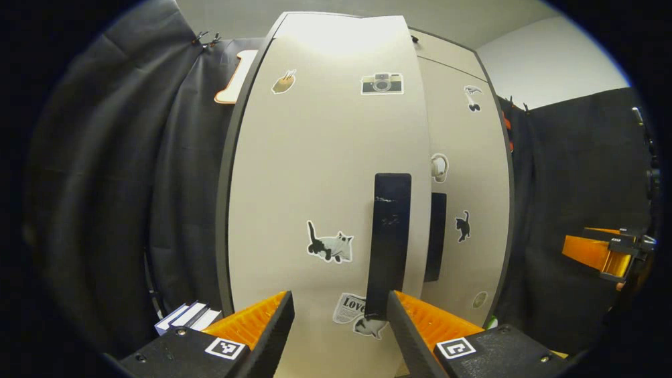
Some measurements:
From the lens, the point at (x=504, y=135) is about 0.333 m away.
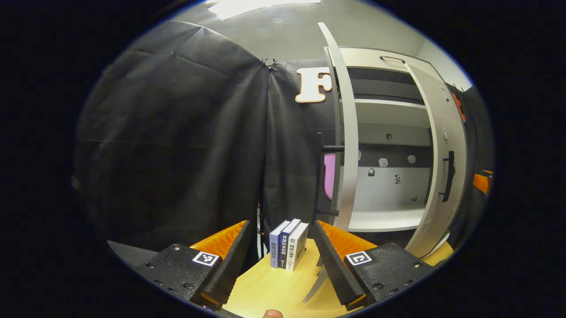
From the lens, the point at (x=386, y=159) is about 0.519 m away.
